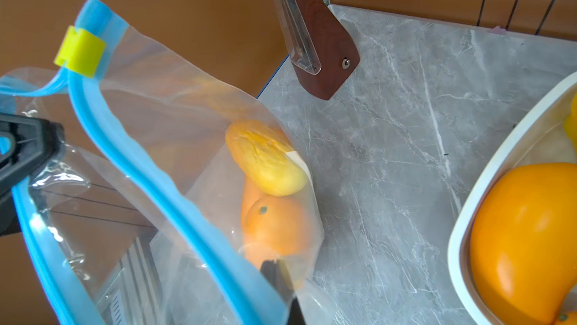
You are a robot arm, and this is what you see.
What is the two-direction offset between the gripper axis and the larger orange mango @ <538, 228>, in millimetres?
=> Shift 238 millimetres right and 68 millimetres down.
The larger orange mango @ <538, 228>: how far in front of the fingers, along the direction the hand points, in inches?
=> 3.5 inches ahead.
